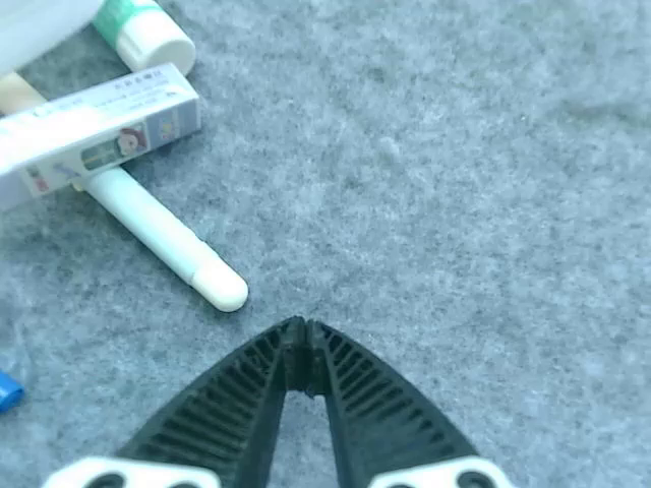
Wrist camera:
the spot at pixel [343, 315] distance to camera (millimetres)	137
straight-line distance the spot at pixel [579, 278] to the spot at pixel [506, 392] (millimetres)	42
the spot at pixel [232, 142] distance from lens (millimetres)	144
the spot at pixel [506, 392] depth (millimetres)	135
distance from the spot at pixel [270, 177] to the spot at pixel [610, 122] (millimetres)	111
depth to the spot at pixel [610, 122] (millimetres)	149
